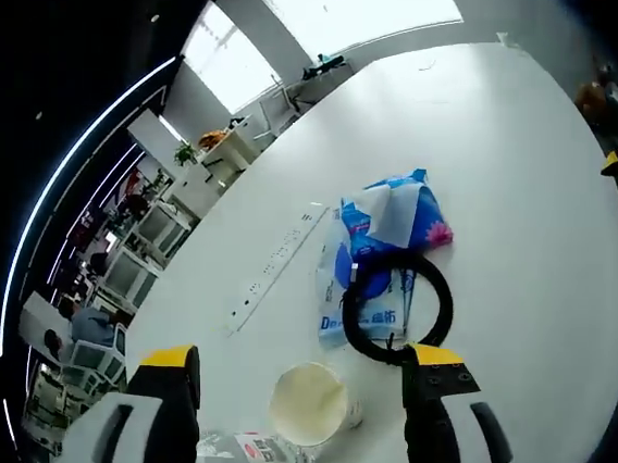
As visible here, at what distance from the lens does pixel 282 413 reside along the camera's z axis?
0.509 feet

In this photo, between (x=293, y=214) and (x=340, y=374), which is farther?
(x=293, y=214)

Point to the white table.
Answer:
(506,162)

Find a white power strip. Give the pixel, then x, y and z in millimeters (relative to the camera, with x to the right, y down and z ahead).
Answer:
(276,265), at (-59, 63, 420)

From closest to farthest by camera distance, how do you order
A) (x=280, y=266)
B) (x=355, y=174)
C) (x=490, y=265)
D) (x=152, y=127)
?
(x=490, y=265) < (x=280, y=266) < (x=355, y=174) < (x=152, y=127)

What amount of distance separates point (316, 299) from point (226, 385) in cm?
20.8

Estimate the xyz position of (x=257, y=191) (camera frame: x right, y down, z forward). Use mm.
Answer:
(-165, -128, 719)

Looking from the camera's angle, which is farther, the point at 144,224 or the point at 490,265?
the point at 144,224

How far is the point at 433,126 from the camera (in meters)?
0.437

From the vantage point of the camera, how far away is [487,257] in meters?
0.214

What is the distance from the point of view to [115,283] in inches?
66.14

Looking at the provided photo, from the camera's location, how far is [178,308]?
54.1 cm

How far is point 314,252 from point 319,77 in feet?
8.040

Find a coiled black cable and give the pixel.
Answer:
(397, 305)

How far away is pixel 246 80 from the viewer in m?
3.342

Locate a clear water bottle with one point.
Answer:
[247,454]

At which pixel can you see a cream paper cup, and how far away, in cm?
(309,403), 16.3 cm

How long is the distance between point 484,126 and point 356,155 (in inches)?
12.49

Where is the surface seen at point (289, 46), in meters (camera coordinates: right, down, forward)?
(-0.251, -2.533, 2.376)

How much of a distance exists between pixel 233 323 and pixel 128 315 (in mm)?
2315

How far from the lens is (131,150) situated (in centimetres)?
409.6

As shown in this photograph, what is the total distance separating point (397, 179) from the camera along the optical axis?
26.5cm
